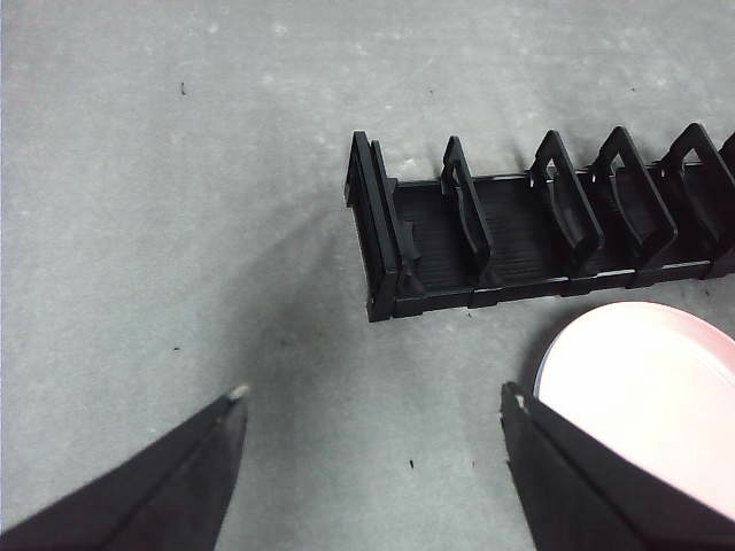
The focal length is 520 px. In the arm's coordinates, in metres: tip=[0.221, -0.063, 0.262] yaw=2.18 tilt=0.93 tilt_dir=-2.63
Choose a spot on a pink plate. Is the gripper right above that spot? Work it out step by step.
Pink plate: pixel (637, 402)
Going straight down, the gripper lands at: (331, 529)
Offset right in the image: about 0.225 m
Offset up in the image: about 0.090 m
Image right, in the arm's axes = (cos(yaw), sin(yaw)) = (cos(2.18), sin(2.18)) = (-0.572, 0.820)
Image up, in the arm's axes = (-sin(yaw), cos(yaw)) = (-0.820, -0.572)
Move = offset right * image right + offset up * image up = 0.225 * (-0.572, 0.820) + 0.090 * (-0.820, -0.572) = (-0.202, 0.133) m
Target = tip + move = (0.221, -0.063) + (-0.202, 0.133) = (0.019, 0.070) m
Distance to move = sqrt((-0.202)^2 + 0.133^2) = 0.242 m
Lined up (within 0.02 m)? 0.242 >= 0.02, so no
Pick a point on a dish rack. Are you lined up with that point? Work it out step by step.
Dish rack: pixel (541, 224)
Going straight down, the gripper lands at: (331, 529)
Offset right in the image: about 0.168 m
Offset up in the image: about 0.236 m
Image right, in the arm's axes = (cos(yaw), sin(yaw)) = (cos(2.18), sin(2.18)) = (-0.572, 0.820)
Image up, in the arm's axes = (-sin(yaw), cos(yaw)) = (-0.820, -0.572)
Move = offset right * image right + offset up * image up = 0.168 * (-0.572, 0.820) + 0.236 * (-0.820, -0.572) = (-0.290, 0.003) m
Target = tip + move = (0.221, -0.063) + (-0.290, 0.003) = (-0.069, -0.060) m
Distance to move = sqrt((-0.290)^2 + 0.003^2) = 0.290 m
Lined up (within 0.02 m)? 0.290 >= 0.02, so no
